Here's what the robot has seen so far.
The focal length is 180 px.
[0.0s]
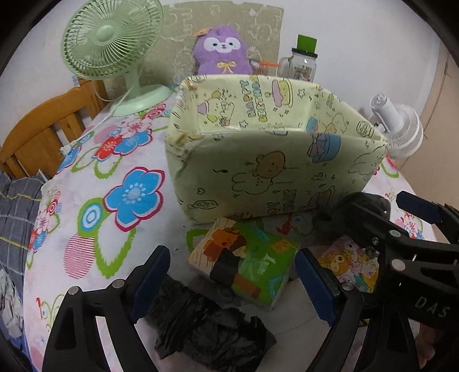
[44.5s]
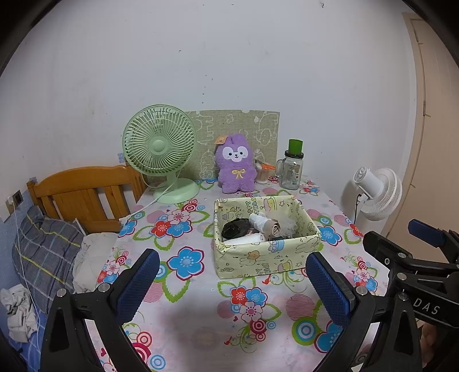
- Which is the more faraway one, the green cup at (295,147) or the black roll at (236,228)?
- the green cup
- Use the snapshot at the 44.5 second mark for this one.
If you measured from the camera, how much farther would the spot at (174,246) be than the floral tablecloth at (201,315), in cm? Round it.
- 15 centimetres
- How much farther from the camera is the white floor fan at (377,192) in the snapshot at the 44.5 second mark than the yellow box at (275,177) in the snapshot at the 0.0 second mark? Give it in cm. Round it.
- 52 centimetres
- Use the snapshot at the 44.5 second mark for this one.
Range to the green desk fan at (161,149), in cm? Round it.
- 43 centimetres
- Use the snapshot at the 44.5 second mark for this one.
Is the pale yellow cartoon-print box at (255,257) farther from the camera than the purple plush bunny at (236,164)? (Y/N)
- N
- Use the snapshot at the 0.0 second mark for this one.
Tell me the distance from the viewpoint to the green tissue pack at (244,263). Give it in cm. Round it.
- 11 centimetres
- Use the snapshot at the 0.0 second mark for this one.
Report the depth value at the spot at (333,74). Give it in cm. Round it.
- 45 centimetres
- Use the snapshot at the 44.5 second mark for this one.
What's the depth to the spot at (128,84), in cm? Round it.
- 49 centimetres
